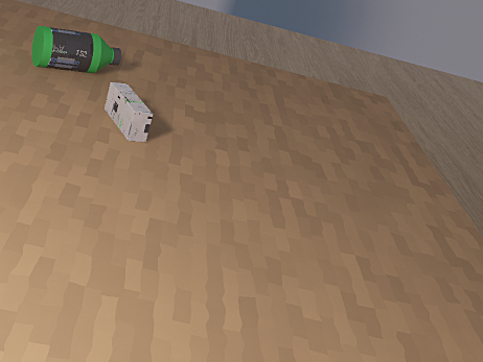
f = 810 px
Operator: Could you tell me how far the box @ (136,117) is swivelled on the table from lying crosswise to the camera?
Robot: 63 degrees
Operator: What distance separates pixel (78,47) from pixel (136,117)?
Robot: 0.25 meters
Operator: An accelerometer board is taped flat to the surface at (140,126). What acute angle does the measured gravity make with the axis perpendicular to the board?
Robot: 90 degrees
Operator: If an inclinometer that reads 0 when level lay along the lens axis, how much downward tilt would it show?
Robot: 23 degrees
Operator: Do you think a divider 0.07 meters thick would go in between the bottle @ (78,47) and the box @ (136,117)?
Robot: yes
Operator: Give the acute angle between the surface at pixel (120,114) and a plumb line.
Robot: 0 degrees
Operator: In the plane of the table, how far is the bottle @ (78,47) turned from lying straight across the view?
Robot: 26 degrees
